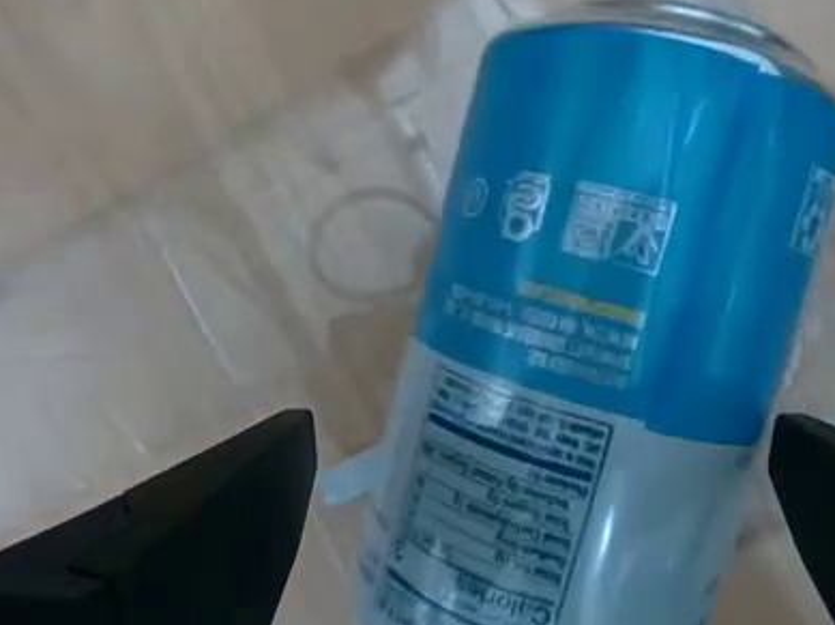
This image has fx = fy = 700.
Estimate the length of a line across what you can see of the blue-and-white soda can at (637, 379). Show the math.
True size ≈ 5.3 cm
Edge pixels: (422, 313), (769, 420)
Apparent size = √((769 − 422)² + (420 − 313)²) = 363 px
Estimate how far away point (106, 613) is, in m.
0.056
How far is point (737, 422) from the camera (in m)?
0.097
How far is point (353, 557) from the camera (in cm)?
17.1
